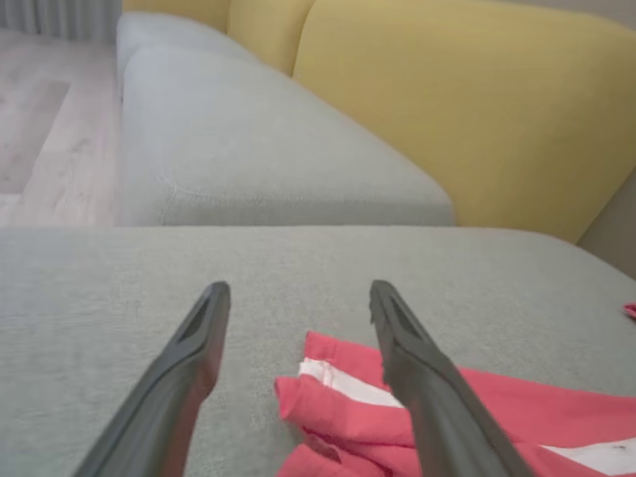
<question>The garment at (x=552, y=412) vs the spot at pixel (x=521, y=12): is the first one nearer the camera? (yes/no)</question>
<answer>yes</answer>
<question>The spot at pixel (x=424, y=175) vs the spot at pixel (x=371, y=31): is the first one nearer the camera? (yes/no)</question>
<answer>yes</answer>
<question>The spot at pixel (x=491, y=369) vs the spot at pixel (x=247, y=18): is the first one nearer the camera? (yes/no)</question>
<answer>yes</answer>
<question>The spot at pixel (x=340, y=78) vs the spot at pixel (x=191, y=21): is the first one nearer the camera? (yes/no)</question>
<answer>yes</answer>
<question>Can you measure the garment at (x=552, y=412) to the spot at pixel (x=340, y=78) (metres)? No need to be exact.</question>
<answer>The distance is about 1.12 m.</answer>
